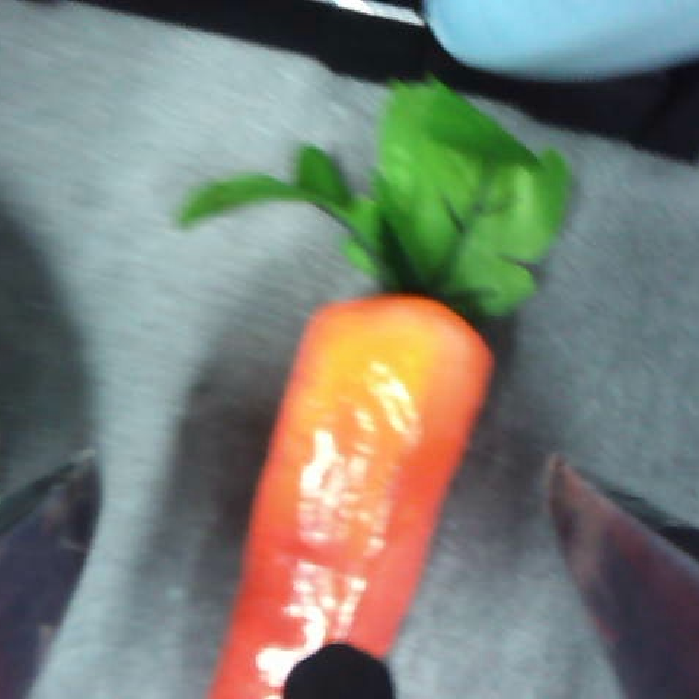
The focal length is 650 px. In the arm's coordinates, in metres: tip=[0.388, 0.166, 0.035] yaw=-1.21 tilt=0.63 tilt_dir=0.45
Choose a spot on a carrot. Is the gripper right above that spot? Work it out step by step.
Carrot: pixel (358, 466)
Where the gripper would land: (326, 474)
Gap right in the image ~ 0.007 m
Gap up in the image ~ 0.001 m
Image right, in the arm's axes = (cos(yaw), sin(yaw)) = (cos(-1.21), sin(-1.21)) = (0.353, -0.936)
Image up, in the arm's axes = (-sin(yaw), cos(yaw)) = (0.936, 0.353)
Move = gap right * image right + gap up * image up = 0.007 * (0.353, -0.936) + 0.001 * (0.936, 0.353) = (0.003, -0.006) m
Goal = tip + move = (0.388, 0.166) + (0.003, -0.006) = (0.391, 0.160) m
Distance to move = sqrt(0.003**2 + (-0.006)**2) = 0.007 m
Lined up (within 0.02 m)? 0.007 < 0.02, so yes
